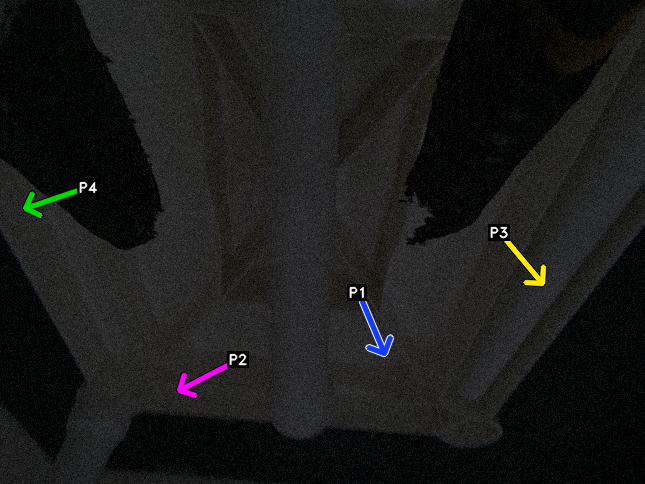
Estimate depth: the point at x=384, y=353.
about 0.294 m
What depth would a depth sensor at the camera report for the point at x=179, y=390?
about 0.313 m
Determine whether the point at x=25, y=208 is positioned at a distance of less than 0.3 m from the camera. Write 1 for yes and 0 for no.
1
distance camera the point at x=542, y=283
about 0.225 m
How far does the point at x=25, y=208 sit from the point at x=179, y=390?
about 0.172 m
